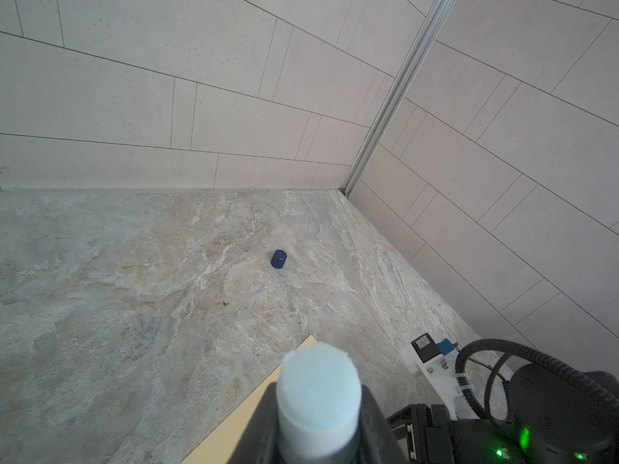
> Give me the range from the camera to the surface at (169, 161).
0.54 meters
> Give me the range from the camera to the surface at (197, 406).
0.29 meters
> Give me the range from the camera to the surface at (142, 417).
0.26 meters
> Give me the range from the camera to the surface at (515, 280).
0.59 meters
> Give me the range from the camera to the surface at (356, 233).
0.71 meters
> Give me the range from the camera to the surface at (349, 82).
0.66 meters
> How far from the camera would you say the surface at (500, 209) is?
0.60 meters
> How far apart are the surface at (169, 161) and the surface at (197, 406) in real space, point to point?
0.43 meters
